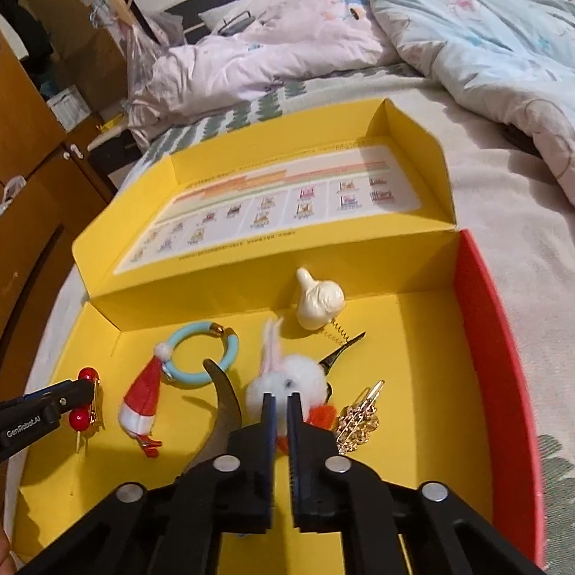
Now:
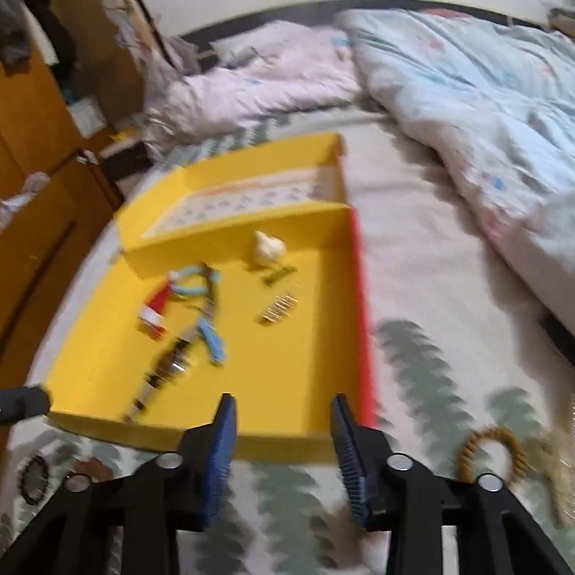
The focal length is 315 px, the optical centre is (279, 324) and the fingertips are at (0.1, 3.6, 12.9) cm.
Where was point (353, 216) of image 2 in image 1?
[468, 245]
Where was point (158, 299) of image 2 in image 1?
[142, 388]
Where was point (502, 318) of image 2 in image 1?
out of view
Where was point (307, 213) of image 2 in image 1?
[384, 238]
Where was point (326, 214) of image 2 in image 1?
[419, 239]
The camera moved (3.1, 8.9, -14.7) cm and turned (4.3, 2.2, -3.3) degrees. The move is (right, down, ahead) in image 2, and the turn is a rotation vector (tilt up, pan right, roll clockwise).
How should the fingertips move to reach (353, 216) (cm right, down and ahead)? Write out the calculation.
Same point in image 1: (468, 245)
Lens distortion: too large to triangulate
Estimated depth ≈ 30.3 cm
Right of the camera ≈ 7.5 cm
Down from the camera ≈ -11.1 cm
Offset = (right, down, depth) − fingertips = (7.5, -11.1, 30.3) − (0.1, 3.6, 12.9) = (7.4, -14.7, 17.4) cm
Is that point where the fingertips would close? no
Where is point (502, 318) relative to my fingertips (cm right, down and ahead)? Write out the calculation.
Same point in image 1: out of view, so can't triangulate
Estimated depth ≈ 25.0 cm
Right of the camera ≈ 21.7 cm
Down from the camera ≈ -0.6 cm
Offset = (right, down, depth) − fingertips = (21.7, -0.6, 25.0) − (0.1, 3.6, 12.9) = (21.6, -4.2, 12.1) cm
Is that point where the fingertips would close? no
